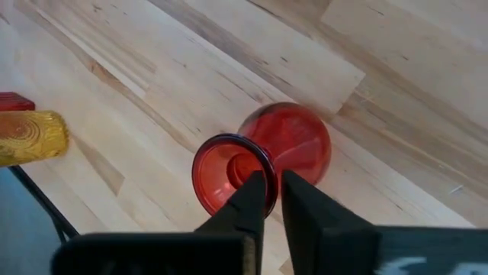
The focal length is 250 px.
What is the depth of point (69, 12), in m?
0.28
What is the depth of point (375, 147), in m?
0.18
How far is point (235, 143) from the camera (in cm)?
10.9
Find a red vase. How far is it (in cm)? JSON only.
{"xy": [280, 142], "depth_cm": 14.1}
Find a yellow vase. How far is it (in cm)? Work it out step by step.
Position in the image: (34, 137)
Edges: (34, 111), (34, 160)
Size in the image = 160 - 111 = 49 px
True size: about 6.1 cm
Depth = focal length * true size / size in the image = 250 * 6.1 / 49 = 31.1 cm
